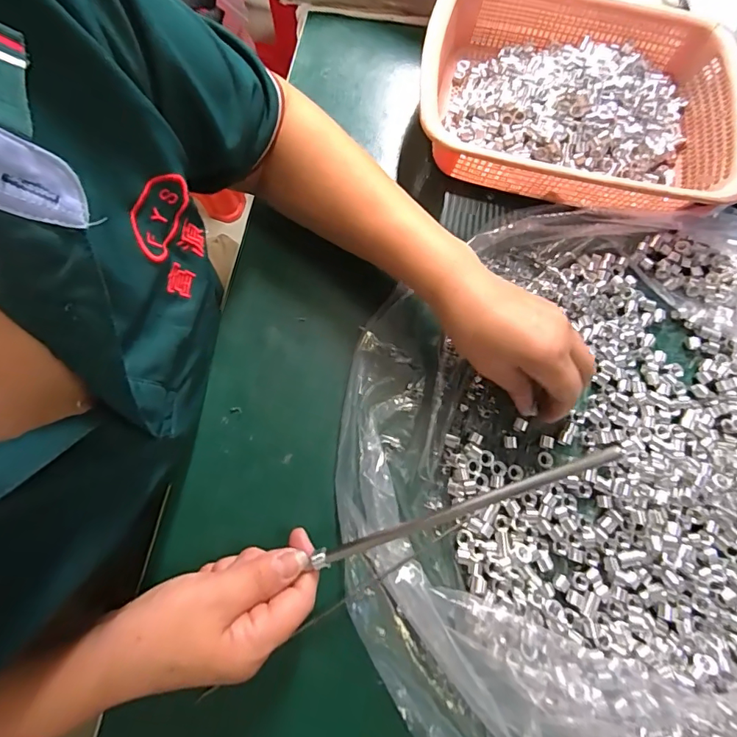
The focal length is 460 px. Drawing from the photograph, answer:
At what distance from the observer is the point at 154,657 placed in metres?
0.269

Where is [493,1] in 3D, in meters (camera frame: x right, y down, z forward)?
(0.124, -0.364, 0.413)

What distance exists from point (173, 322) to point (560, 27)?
1.547 feet

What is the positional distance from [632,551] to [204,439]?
0.338 meters

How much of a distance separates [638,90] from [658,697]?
1.608 feet

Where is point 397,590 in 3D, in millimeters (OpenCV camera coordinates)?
(21, 156, 355)

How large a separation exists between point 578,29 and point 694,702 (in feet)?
1.846

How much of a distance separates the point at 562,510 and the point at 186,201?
34.4 centimetres

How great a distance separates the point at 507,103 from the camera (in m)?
0.417

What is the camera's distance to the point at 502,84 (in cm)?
42.5

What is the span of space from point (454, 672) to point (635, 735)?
4.61 inches

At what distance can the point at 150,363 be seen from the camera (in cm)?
24.0

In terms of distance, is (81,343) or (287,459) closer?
(81,343)

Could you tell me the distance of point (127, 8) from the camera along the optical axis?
0.192 metres

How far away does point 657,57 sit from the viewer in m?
0.435

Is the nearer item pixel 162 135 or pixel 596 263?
pixel 162 135

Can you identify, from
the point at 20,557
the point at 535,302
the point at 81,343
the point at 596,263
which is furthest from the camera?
the point at 596,263

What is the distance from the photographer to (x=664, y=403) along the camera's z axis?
395 mm

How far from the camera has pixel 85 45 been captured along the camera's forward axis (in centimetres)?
16.8

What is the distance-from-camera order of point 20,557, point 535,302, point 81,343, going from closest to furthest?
point 81,343 → point 20,557 → point 535,302

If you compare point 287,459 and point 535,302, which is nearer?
point 535,302

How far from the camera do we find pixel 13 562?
20.9cm

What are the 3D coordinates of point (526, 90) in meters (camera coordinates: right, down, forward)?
(0.153, -0.271, 0.415)
